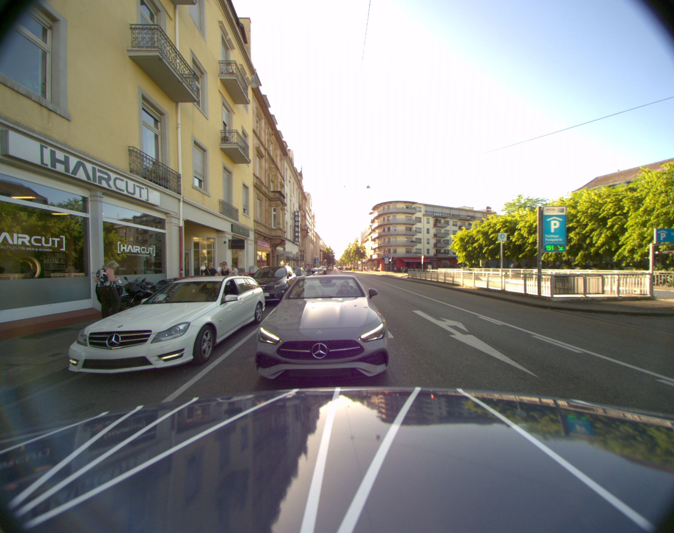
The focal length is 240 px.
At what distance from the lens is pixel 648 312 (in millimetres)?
7626

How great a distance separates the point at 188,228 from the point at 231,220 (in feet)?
7.87

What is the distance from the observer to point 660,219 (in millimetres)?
13349

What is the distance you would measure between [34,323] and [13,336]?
0.62m

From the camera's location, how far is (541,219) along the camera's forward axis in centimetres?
1023

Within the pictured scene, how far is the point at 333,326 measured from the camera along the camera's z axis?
10.6 feet

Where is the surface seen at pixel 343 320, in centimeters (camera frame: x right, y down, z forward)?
(8, 74, 346)

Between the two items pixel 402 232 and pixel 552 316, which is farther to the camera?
pixel 402 232

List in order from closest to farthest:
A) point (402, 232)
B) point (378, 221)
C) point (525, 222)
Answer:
point (525, 222), point (402, 232), point (378, 221)

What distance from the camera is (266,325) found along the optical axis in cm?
348

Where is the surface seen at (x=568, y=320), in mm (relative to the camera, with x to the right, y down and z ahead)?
(7229, 1601, 7449)

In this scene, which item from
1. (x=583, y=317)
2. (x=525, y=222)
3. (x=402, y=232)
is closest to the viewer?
(x=583, y=317)

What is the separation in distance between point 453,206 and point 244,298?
73.3m

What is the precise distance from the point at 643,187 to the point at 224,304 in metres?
23.2

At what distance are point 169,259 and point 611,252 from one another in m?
28.5

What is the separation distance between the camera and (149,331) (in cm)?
354

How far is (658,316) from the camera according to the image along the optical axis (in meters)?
7.18

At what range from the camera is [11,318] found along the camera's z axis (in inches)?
199

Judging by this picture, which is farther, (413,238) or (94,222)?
(413,238)

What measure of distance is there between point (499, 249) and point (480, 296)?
19.7 m

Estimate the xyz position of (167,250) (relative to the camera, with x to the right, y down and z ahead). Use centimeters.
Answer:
(-695, -75, 960)

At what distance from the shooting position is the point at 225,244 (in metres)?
14.2

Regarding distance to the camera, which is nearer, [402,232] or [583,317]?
[583,317]
